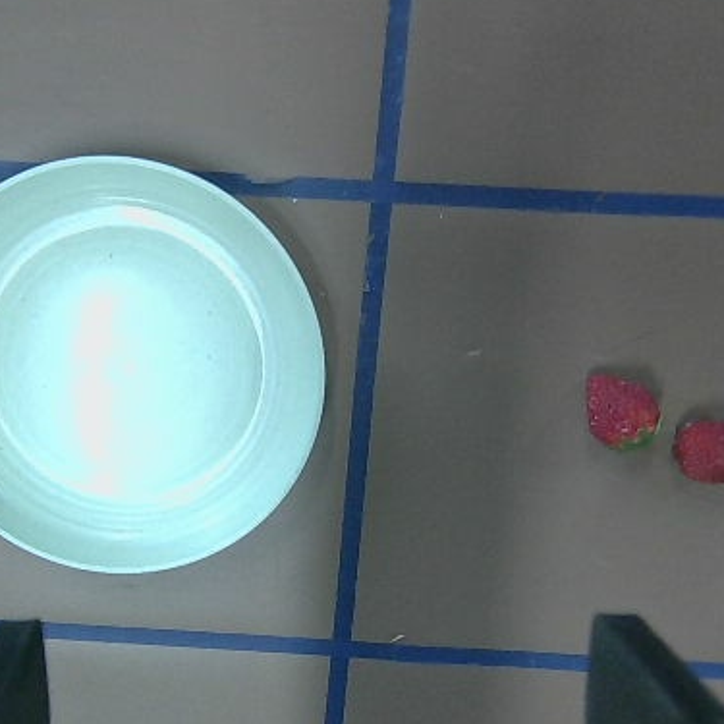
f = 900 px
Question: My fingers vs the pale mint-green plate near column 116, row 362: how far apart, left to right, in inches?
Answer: Left 3.2 in.

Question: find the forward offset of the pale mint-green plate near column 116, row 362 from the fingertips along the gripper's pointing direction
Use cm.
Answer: ~28.0 cm.

